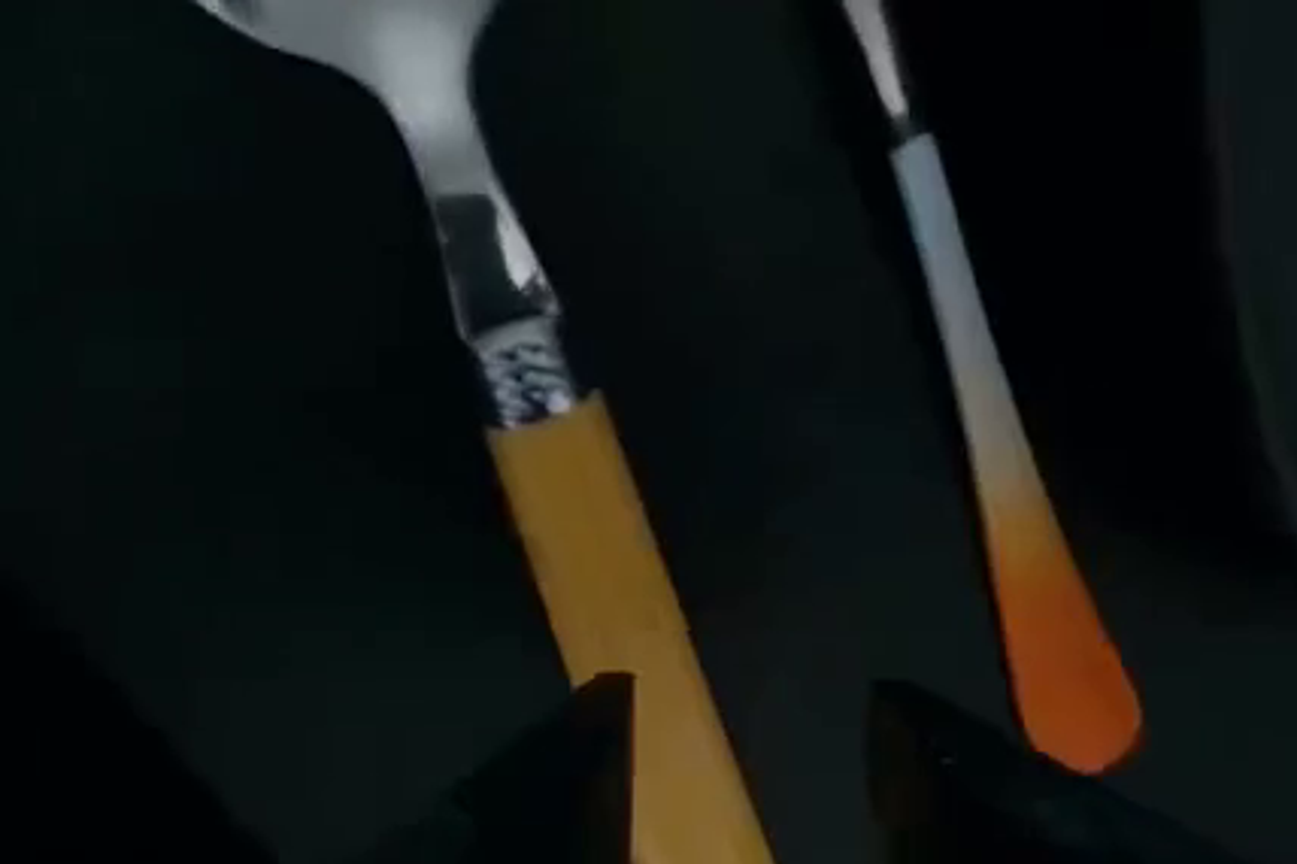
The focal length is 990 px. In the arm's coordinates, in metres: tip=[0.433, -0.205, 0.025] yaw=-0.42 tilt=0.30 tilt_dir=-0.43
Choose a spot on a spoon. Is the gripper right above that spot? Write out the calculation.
Spoon: pixel (550, 419)
Spot straight below the gripper: (725, 675)
Gap right in the picture ≈ -0.018 m
Gap up in the picture ≈ 0.031 m
Picture right, in the arm's axes = (cos(yaw), sin(yaw)) = (cos(-0.42), sin(-0.42)) = (0.913, -0.408)
Picture up, in the arm's axes = (-sin(yaw), cos(yaw)) = (0.408, 0.913)
Move = gap right · picture right + gap up · picture up = -0.018 · (0.913, -0.408) + 0.031 · (0.408, 0.913) = (-0.004, 0.036) m
Goal = tip + move = (0.433, -0.205) + (-0.004, 0.036) = (0.429, -0.169) m
Distance to move = √((-0.004)² + 0.036²) = 0.036 m
Lined up (within 0.02 m)? 0.036 ≥ 0.02, so no
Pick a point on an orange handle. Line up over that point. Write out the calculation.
Orange handle: pixel (704, 862)
Spot straight below the gripper: (725, 675)
Gap right in the picture ≈ -0.005 m
Gap up in the picture ≈ -0.021 m
Picture right, in the arm's axes = (cos(yaw), sin(yaw)) = (cos(-0.42), sin(-0.42)) = (0.913, -0.408)
Picture up, in the arm's axes = (-sin(yaw), cos(yaw)) = (0.408, 0.913)
Move = gap right · picture right + gap up · picture up = -0.005 · (0.913, -0.408) + (-0.021) · (0.408, 0.913) = (-0.013, -0.017) m
Goal = tip + move = (0.433, -0.205) + (-0.013, -0.017) = (0.420, -0.222) m
Distance to move = √((-0.013)² + (-0.017)²) = 0.021 m
Lined up already (within 0.02 m)? 0.021 ≥ 0.02, so no
